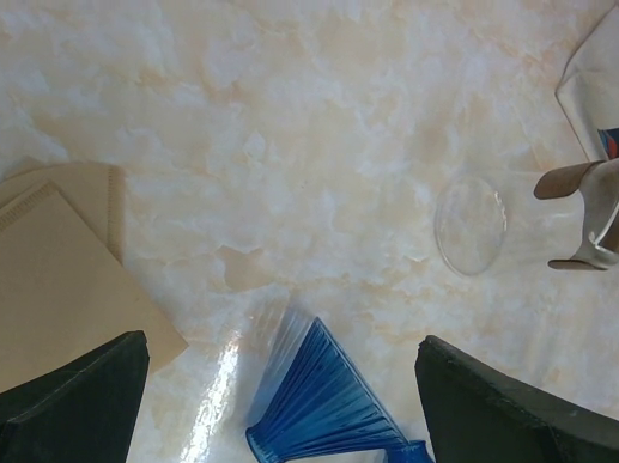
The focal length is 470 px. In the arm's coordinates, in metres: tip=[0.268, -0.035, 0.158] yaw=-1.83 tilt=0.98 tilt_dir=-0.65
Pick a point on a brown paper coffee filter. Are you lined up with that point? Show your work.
Brown paper coffee filter: pixel (23, 296)
Spot straight below the gripper: (166, 322)
Gap right in the picture ≈ -0.072 m
Gap up in the picture ≈ 0.015 m
Picture right, in the arm's axes = (cos(yaw), sin(yaw)) = (cos(-1.83), sin(-1.83)) = (-0.256, -0.967)
Picture up, in the arm's axes = (-sin(yaw), cos(yaw)) = (0.967, -0.256)
Move = gap right · picture right + gap up · picture up = -0.072 · (-0.256, -0.967) + 0.015 · (0.967, -0.256) = (0.033, 0.066) m
Target = tip + move = (0.268, -0.035) + (0.033, 0.066) = (0.301, 0.031) m
Length of the move = √(0.033² + 0.066²) = 0.074 m
Lined up (within 0.02 m)? 0.074 ≥ 0.02, so no
